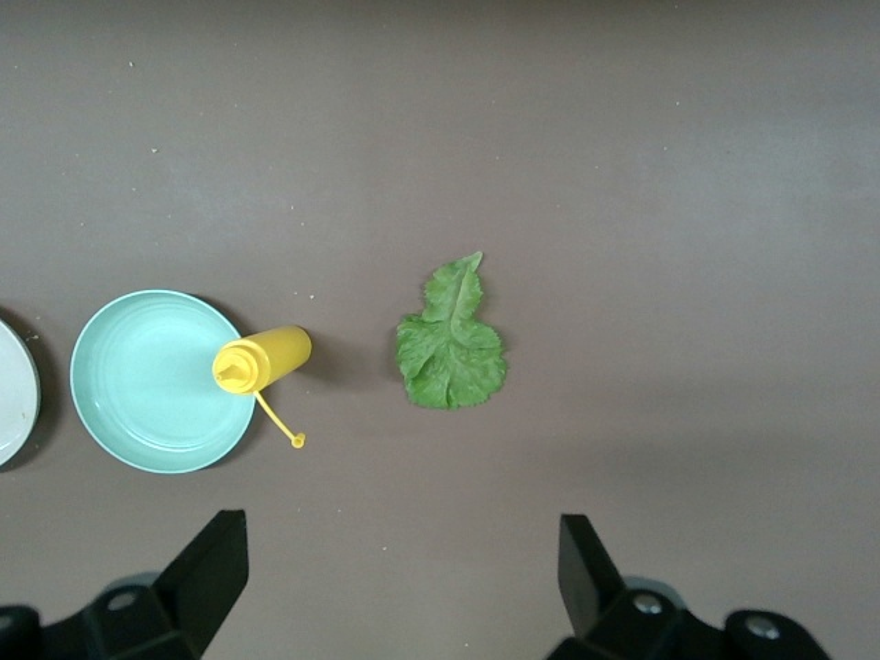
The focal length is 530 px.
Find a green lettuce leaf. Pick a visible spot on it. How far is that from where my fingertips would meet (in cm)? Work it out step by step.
Where the fingertips would meet: at (408, 526), depth: about 16.4 cm
Green lettuce leaf: at (454, 367), depth: about 56.7 cm
Forward = object depth - fingertip depth = 56.7 - 16.4 = 40.3 cm
Right of the fingertips: about 2.2 cm
Down from the fingertips: about -2.2 cm
Straight-line distance = sqrt(forward^2 + right^2 + down^2) = sqrt(40.3^2 + 2.2^2 + (-2.2)^2) = 40.4 cm
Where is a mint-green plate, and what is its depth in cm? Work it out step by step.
Position in the image: (147, 398)
Edge pixels: (138, 292), (180, 472)
Apparent size = sqrt((180 - 138)^2 + (472 - 292)^2) = 185 px
Real size: about 19.7 cm
Depth = focal length * real size / apparent size = 530 * 19.7 / 185 = 56.4 cm
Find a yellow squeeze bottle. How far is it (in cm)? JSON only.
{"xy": [255, 360], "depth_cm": 42.8}
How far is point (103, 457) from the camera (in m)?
0.596
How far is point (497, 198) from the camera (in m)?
0.554
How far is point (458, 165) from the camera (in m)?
0.551
